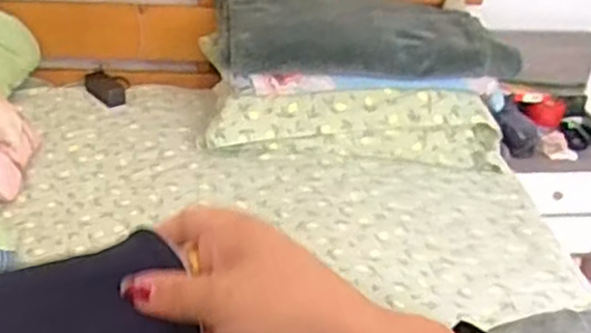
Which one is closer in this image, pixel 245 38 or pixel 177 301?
pixel 177 301

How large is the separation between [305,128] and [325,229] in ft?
1.055

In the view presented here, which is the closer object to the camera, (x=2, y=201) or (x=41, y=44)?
(x=2, y=201)

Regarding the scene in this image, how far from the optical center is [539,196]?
2.145 meters

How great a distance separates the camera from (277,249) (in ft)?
1.149

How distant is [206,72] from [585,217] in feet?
3.627

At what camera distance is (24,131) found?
1.637m

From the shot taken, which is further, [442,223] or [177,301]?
[442,223]

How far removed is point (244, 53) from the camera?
1.778 metres

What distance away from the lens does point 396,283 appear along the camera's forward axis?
57.25 inches

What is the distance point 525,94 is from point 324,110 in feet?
2.099

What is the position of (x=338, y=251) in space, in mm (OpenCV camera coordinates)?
(83, 165, 1506)

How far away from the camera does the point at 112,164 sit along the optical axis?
1717 millimetres

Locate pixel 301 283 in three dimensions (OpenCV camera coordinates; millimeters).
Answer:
(2, 51, 335)

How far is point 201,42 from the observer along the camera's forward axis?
2.080 metres

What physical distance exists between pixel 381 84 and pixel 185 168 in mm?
481

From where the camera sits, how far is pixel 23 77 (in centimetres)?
195.3

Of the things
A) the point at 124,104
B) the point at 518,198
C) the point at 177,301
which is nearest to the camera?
the point at 177,301

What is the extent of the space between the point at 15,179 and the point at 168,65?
26.20 inches

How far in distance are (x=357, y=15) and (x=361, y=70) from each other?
0.415 ft

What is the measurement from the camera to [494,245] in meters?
1.530

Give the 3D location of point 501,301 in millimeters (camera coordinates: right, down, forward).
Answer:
(369, 242, 1397)

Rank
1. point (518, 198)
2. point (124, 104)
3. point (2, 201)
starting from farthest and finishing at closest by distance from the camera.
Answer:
point (124, 104) → point (518, 198) → point (2, 201)
